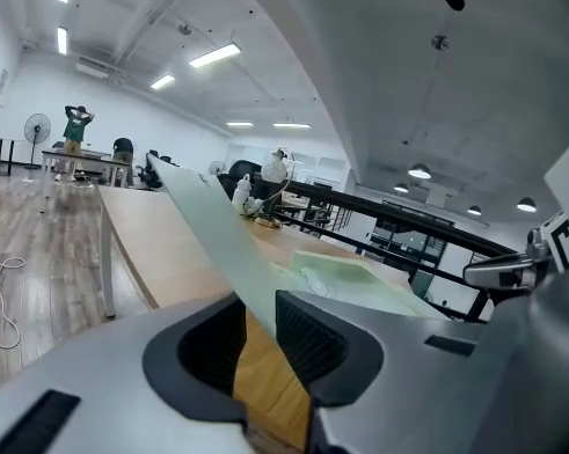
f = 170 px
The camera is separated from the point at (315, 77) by 1.412 meters.
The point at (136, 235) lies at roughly 0.334 meters from the camera.
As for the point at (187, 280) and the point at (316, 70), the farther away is the point at (316, 70).
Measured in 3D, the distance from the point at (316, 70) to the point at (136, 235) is 1.954 meters.
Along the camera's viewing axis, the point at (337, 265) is 0.459 meters out.
